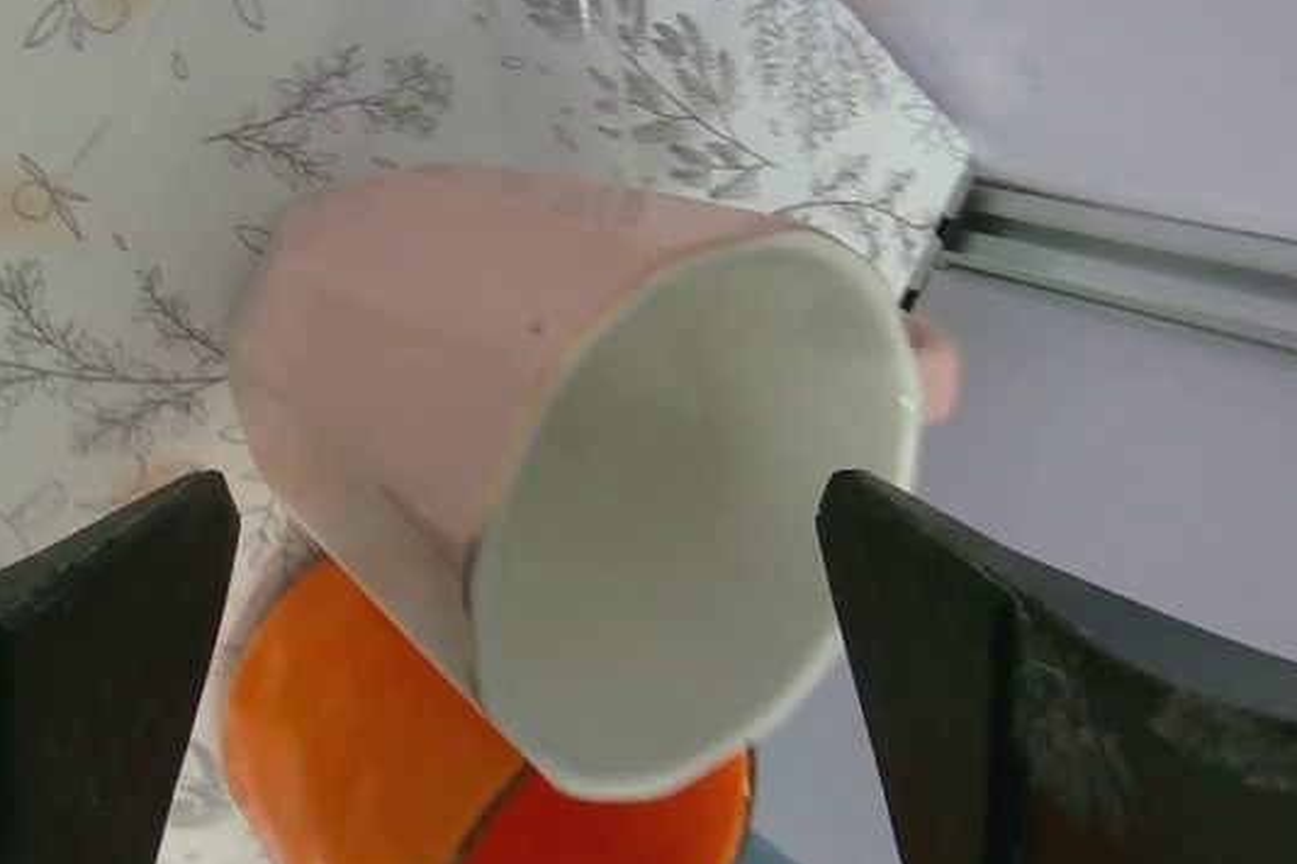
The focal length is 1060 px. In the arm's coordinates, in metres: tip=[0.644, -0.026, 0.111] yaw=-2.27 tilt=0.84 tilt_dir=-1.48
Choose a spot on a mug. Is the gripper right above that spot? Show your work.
Mug: at (568, 371)
Going straight down, the gripper lands at: (256, 342)
Offset right in the image ≈ -0.010 m (measured in the arm's xy plane; from this camera angle, the point appears right of the landing spot)
Offset up in the image ≈ 0.026 m (measured in the arm's xy plane; from this camera angle, the point appears below the landing spot)
Image right, in the arm's axes = (cos(yaw), sin(yaw)) = (cos(-2.27), sin(-2.27)) = (-0.644, -0.765)
Image up, in the arm's axes = (-sin(yaw), cos(yaw)) = (0.765, -0.644)
Move = offset right · image right + offset up · image up = -0.010 · (-0.644, -0.765) + 0.026 · (0.765, -0.644) = (0.026, -0.009) m
Goal = tip + move = (0.644, -0.026) + (0.026, -0.009) = (0.670, -0.035) m
Length of the move = √(0.026² + (-0.009)²) = 0.028 m
Lined up (within 0.02 m)? 0.028 ≥ 0.02, so no
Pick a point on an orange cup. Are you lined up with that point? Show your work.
Orange cup: at (424, 836)
Going straight down, the gripper lands at: (256, 342)
Offset right in the image ≈ -0.011 m (measured in the arm's xy plane; from this camera angle, the point appears right of the landing spot)
Offset up in the image ≈ -0.066 m
Image right, in the arm's axes = (cos(yaw), sin(yaw)) = (cos(-2.27), sin(-2.27)) = (-0.644, -0.765)
Image up, in the arm's axes = (-sin(yaw), cos(yaw)) = (0.765, -0.644)
Move = offset right · image right + offset up · image up = -0.011 · (-0.644, -0.765) + (-0.066) · (0.765, -0.644) = (-0.043, 0.051) m
Goal = tip + move = (0.644, -0.026) + (-0.043, 0.051) = (0.601, 0.025) m
Length of the move = √((-0.043)² + 0.051²) = 0.067 m
Lined up (within 0.02 m)? 0.067 ≥ 0.02, so no
